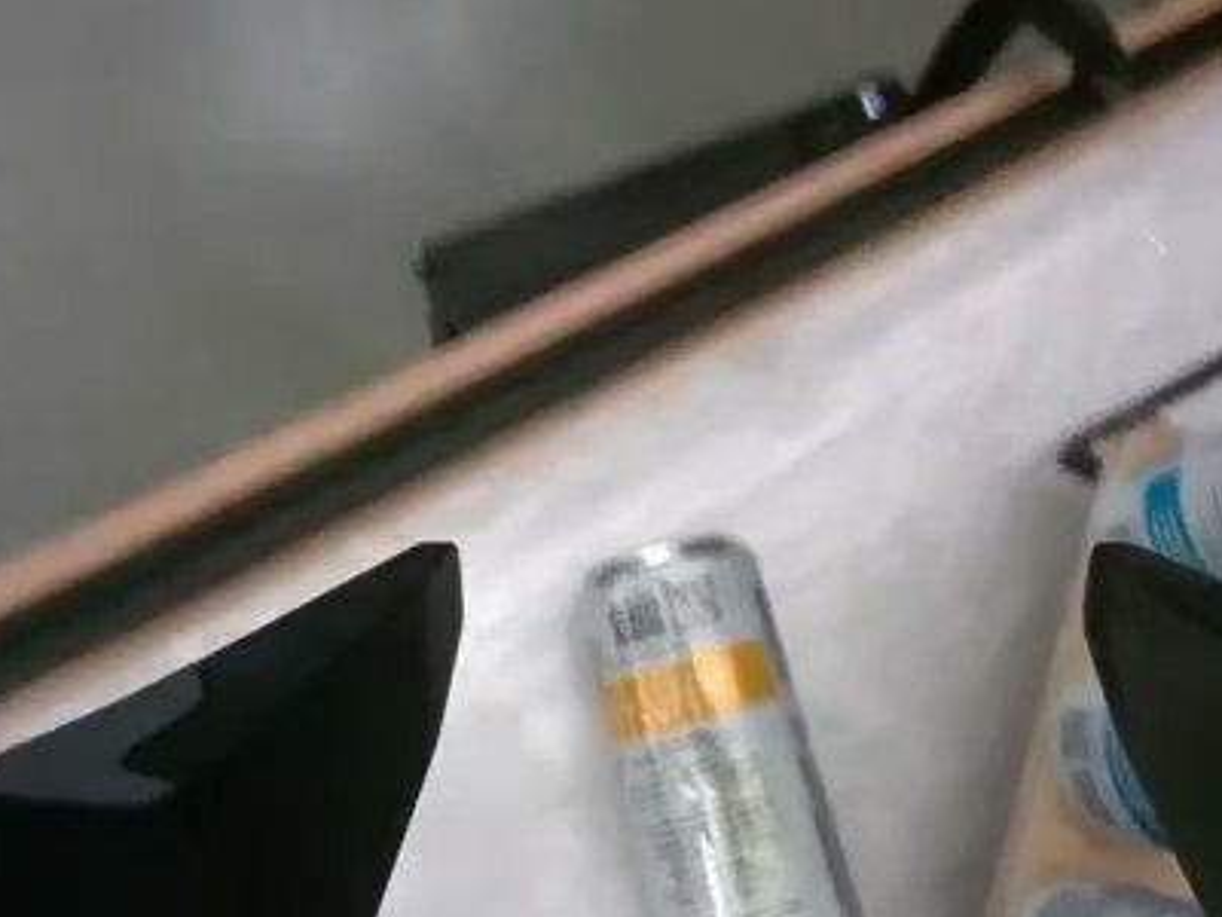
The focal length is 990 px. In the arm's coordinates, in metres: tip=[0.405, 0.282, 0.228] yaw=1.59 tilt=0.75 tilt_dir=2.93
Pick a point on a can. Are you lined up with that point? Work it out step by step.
Can: at (743, 872)
Going straight down, the gripper lands at: (565, 728)
Offset right in the picture ≈ 0.043 m
Offset up in the picture ≈ -0.040 m
Picture right, in the arm's axes = (cos(yaw), sin(yaw)) = (cos(1.59), sin(1.59)) = (-0.019, 1.000)
Picture up, in the arm's axes = (-sin(yaw), cos(yaw)) = (-1.000, -0.019)
Move = offset right * picture right + offset up * picture up = 0.043 * (-0.019, 1.000) + (-0.040) * (-1.000, -0.019) = (0.039, 0.044) m
Goal = tip + move = (0.405, 0.282) + (0.039, 0.044) = (0.444, 0.326) m
Distance to move = sqrt(0.039^2 + 0.044^2) = 0.059 m
Lined up (within 0.02 m)? 0.059 >= 0.02, so no
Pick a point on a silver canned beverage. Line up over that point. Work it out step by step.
Silver canned beverage: at (1104, 903)
Going straight down, the gripper lands at: (565, 728)
Offset right in the picture ≈ 0.133 m
Offset up in the picture ≈ -0.048 m
Picture right, in the arm's axes = (cos(yaw), sin(yaw)) = (cos(1.59), sin(1.59)) = (-0.019, 1.000)
Picture up, in the arm's axes = (-sin(yaw), cos(yaw)) = (-1.000, -0.019)
Move = offset right * picture right + offset up * picture up = 0.133 * (-0.019, 1.000) + (-0.048) * (-1.000, -0.019) = (0.045, 0.134) m
Goal = tip + move = (0.405, 0.282) + (0.045, 0.134) = (0.450, 0.416) m
Distance to move = sqrt(0.045^2 + 0.134^2) = 0.141 m
Lined up before moving (within 0.02 m)? 0.141 >= 0.02, so no
